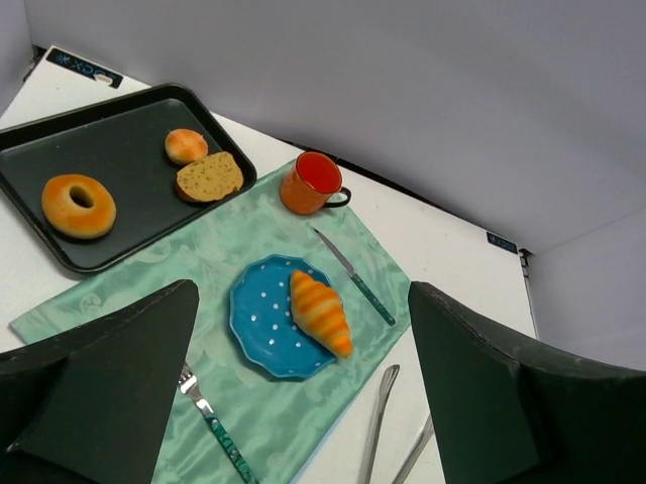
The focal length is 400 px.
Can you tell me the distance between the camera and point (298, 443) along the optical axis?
21.87 inches

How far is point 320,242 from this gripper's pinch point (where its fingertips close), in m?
0.58

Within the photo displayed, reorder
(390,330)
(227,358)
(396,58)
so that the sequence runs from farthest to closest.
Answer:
(390,330)
(396,58)
(227,358)

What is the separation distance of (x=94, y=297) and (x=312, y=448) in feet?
1.19

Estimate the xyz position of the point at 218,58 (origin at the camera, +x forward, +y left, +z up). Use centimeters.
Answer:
(66.9, 16.4, 31.8)

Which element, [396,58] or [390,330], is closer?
[396,58]

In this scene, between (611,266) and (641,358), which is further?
(611,266)

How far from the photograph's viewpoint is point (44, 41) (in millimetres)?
639

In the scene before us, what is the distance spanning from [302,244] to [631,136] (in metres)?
0.63

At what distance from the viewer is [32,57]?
651mm

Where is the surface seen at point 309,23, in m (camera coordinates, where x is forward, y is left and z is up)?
(0.613, 0.009, 0.346)

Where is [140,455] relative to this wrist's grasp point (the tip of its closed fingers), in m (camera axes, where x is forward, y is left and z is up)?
(-0.045, 0.041, -0.039)

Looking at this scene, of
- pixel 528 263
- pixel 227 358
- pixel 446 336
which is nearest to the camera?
pixel 446 336

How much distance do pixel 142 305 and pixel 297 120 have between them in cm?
71.4

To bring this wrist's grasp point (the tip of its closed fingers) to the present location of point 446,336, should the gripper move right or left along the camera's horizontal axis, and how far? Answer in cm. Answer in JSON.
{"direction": "right", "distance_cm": 4.2}

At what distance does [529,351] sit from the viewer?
82mm

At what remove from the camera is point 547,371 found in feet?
0.21

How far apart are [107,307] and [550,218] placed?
937 millimetres

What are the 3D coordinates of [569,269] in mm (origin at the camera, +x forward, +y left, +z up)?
(959, -622, -59)

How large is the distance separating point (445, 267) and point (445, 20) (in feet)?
1.58

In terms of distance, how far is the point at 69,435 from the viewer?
74 mm

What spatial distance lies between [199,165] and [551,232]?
0.84 metres

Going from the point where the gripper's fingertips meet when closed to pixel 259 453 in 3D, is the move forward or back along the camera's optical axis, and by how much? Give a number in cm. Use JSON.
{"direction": "forward", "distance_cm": 37.8}

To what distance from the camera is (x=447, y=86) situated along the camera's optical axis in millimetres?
684

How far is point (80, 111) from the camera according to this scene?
595 millimetres

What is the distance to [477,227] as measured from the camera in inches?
38.82

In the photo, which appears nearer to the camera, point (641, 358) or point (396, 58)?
point (396, 58)
